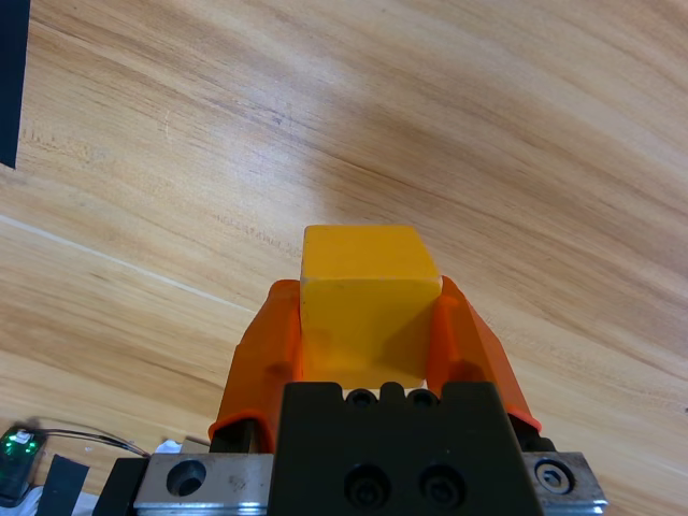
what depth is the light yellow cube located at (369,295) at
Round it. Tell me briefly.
12 centimetres from the camera.
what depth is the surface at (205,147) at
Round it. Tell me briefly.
19 centimetres from the camera.
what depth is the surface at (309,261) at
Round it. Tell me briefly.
12 centimetres from the camera.
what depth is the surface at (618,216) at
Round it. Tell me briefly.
20 centimetres from the camera.
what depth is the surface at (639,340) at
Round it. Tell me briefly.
24 centimetres from the camera.
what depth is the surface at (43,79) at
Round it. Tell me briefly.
18 centimetres from the camera.
